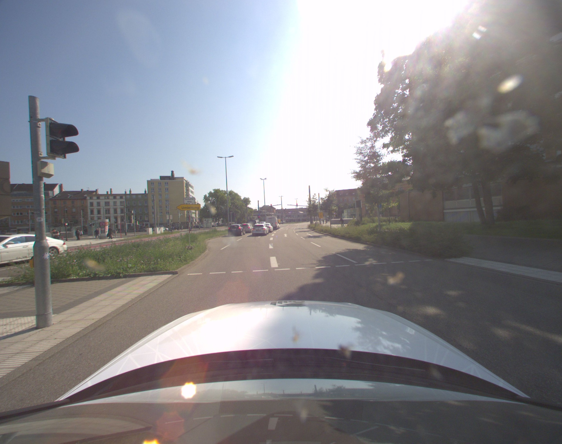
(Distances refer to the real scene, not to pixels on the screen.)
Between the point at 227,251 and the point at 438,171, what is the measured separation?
18020 millimetres

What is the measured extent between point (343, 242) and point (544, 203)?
68.1ft

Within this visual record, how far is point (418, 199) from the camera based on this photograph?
30.7m

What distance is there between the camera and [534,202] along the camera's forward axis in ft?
65.9

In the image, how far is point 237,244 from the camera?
15684 mm

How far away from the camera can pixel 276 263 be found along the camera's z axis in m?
7.87

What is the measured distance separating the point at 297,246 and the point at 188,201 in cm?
677

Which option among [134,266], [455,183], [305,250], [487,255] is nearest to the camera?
[134,266]

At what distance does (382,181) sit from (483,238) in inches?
237

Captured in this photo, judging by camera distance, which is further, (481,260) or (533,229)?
(533,229)

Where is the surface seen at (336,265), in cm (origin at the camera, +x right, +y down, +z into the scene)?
(179, 153, 734)

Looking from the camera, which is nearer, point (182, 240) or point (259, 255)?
point (259, 255)

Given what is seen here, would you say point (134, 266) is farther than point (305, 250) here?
No

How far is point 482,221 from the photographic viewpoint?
53.0ft

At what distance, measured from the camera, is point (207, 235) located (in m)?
20.6

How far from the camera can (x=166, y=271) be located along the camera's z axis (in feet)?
21.2

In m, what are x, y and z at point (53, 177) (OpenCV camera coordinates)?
(-3.72, -0.69, 3.38)

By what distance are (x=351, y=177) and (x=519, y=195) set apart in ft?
67.5

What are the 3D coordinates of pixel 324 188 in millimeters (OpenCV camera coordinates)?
(4670, -3696, 24821)

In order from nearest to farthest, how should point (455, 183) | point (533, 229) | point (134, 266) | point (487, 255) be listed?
point (134, 266)
point (487, 255)
point (533, 229)
point (455, 183)

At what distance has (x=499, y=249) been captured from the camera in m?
8.40

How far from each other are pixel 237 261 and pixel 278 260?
1659 mm

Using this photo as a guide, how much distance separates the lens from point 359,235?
48.2 ft
